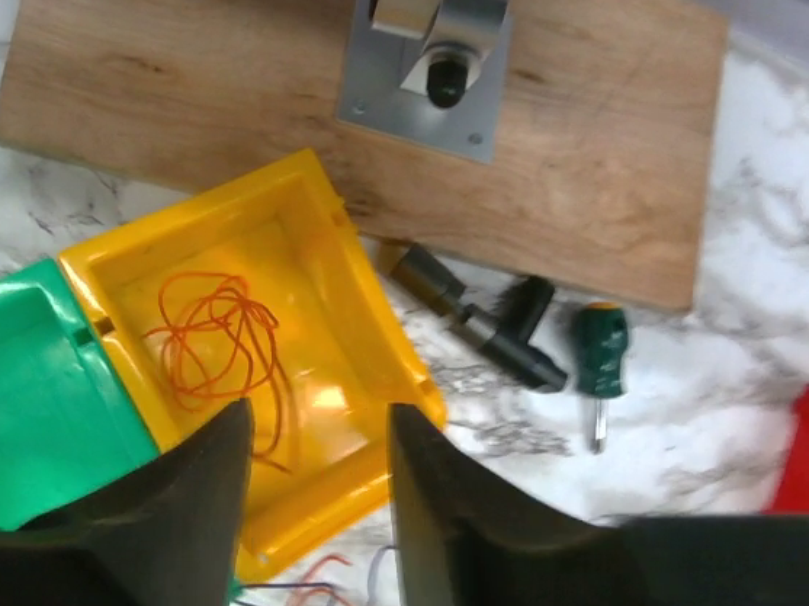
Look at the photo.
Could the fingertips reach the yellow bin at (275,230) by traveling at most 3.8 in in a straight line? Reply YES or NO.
NO
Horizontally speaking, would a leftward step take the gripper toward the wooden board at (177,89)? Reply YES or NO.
YES
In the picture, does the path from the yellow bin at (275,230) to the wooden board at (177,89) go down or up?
up
